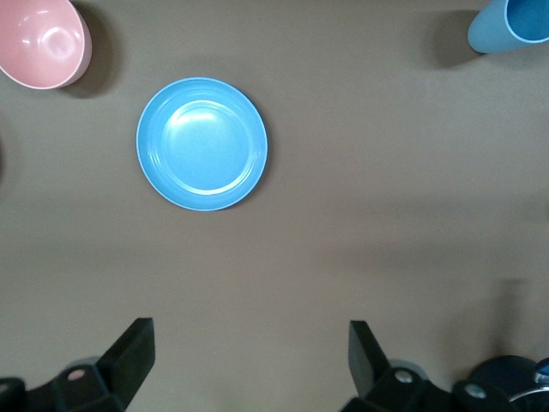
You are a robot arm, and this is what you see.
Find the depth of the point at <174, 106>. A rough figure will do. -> 50 centimetres
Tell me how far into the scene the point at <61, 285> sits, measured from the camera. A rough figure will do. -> 58 centimetres
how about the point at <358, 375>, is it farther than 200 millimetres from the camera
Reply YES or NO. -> NO
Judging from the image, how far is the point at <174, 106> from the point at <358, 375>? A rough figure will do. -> 47 centimetres
